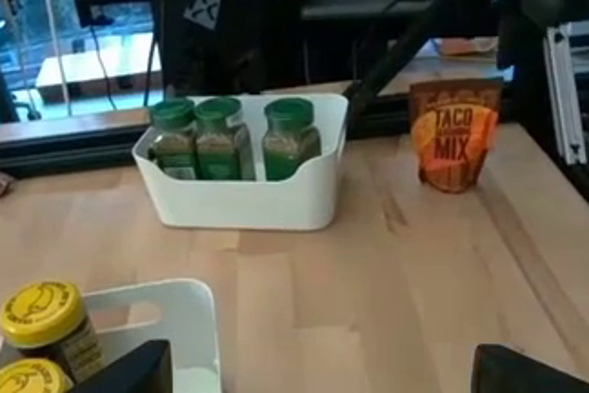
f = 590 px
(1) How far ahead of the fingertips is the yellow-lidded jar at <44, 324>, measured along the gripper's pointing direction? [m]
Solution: 0.204 m
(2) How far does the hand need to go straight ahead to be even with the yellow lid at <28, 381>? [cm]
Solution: 16.1 cm
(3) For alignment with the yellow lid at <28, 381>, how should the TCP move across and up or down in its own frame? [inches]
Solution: 4.9 in to the left; 3.9 in down
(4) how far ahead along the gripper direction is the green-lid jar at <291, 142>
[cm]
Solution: 43.5 cm
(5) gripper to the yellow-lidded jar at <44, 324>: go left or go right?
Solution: left
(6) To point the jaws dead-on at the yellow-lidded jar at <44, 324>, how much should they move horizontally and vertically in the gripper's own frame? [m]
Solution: 0.129 m to the left; 0.088 m down
